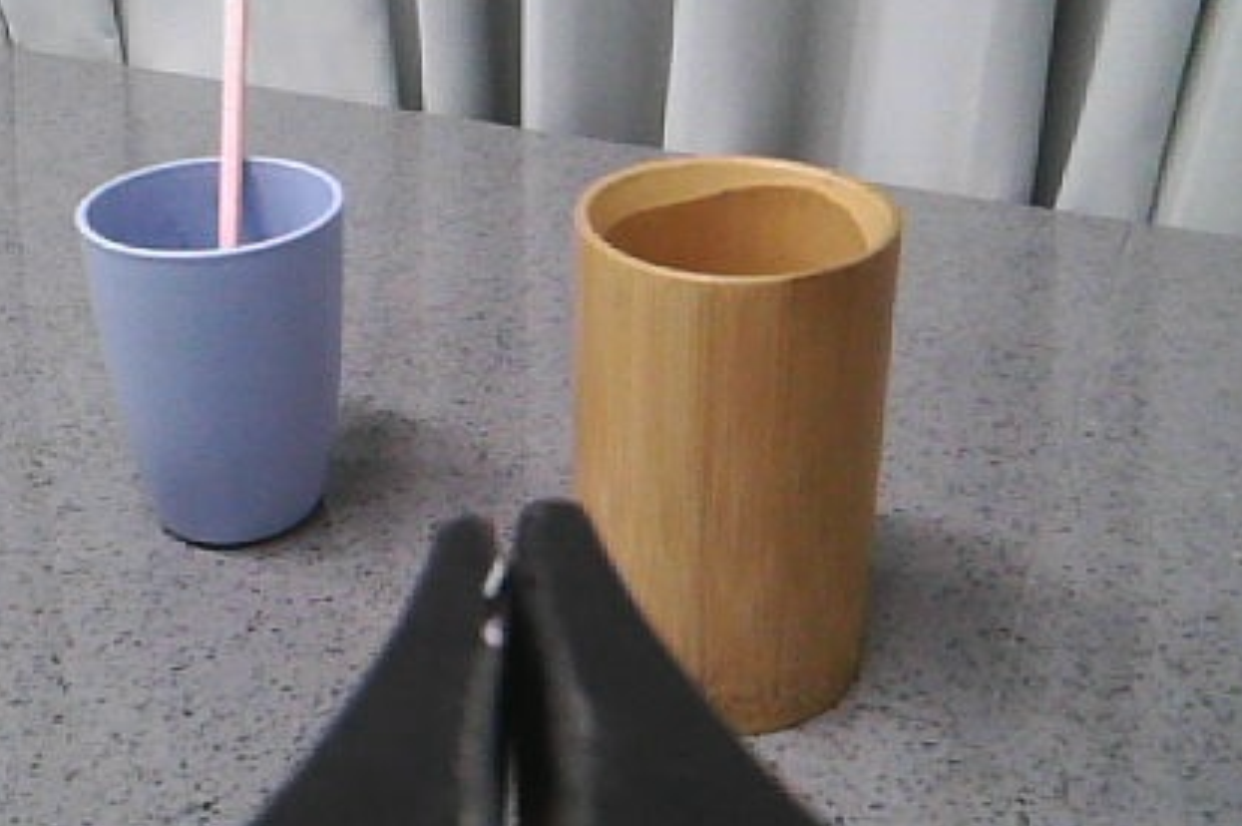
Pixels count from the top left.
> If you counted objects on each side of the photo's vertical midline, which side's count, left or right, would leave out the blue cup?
right
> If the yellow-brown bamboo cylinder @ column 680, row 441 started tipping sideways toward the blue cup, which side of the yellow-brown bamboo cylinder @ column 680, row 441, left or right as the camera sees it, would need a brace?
left
